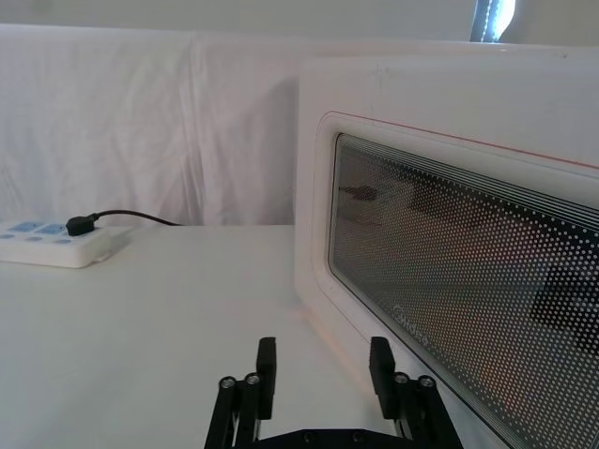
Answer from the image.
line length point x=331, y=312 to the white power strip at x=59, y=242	369 mm
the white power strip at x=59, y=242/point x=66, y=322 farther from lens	The white power strip at x=59, y=242
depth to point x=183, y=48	585 mm
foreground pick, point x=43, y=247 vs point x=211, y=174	Point x=43, y=247
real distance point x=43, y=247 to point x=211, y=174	278 mm
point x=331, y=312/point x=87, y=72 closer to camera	Point x=331, y=312
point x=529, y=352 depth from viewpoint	168 mm
